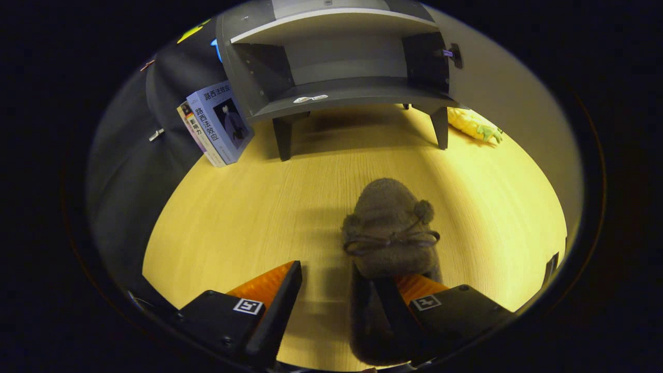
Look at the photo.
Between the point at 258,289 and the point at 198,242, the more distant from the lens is the point at 198,242.
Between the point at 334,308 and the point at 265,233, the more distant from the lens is the point at 265,233.
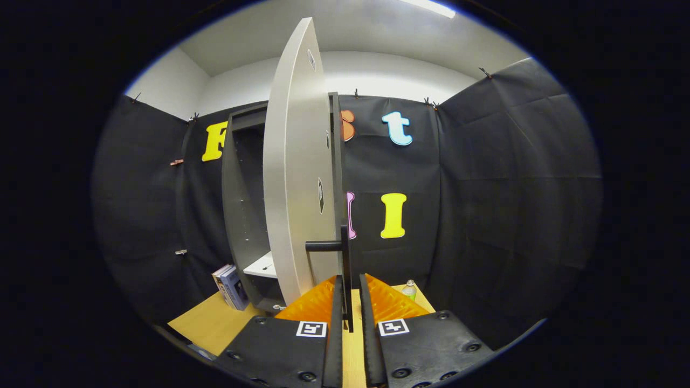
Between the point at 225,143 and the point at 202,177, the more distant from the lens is the point at 202,177.
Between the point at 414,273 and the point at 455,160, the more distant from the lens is the point at 414,273.
